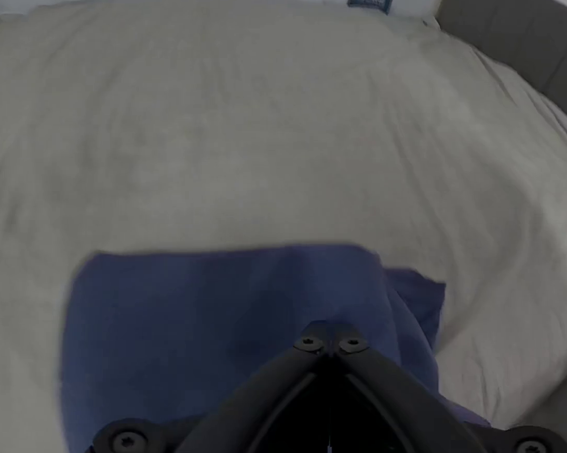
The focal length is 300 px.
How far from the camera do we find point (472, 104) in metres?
0.437

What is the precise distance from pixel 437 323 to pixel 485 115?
1.424 feet

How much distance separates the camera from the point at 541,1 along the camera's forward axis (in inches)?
16.26

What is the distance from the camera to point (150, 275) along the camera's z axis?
0.656ft

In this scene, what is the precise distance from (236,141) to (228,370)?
0.219m

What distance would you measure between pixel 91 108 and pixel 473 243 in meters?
0.463

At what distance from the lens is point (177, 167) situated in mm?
268

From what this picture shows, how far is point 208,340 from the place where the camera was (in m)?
0.179

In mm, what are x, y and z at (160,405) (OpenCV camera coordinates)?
(-77, 107, 150)

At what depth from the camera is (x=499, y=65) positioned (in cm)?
59.2

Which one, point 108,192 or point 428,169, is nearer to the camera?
point 108,192

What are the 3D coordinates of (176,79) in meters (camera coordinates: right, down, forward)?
(-0.153, -0.193, 0.356)

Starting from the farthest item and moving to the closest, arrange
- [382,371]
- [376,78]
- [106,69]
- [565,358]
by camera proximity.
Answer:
[376,78] → [106,69] → [565,358] → [382,371]

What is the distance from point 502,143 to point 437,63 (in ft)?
0.941

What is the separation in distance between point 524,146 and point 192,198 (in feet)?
1.722

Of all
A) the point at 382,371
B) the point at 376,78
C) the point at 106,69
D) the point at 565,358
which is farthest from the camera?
the point at 376,78

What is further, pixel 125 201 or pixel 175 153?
pixel 175 153

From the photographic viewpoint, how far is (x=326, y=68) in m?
0.426

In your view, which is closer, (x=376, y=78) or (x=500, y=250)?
(x=500, y=250)

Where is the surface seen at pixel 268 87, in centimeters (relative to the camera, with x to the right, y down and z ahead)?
(-2.5, -18.3, 36.6)

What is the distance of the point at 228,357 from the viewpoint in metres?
0.172

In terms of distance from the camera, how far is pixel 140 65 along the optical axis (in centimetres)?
37.1

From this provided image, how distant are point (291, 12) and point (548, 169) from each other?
27.95 inches
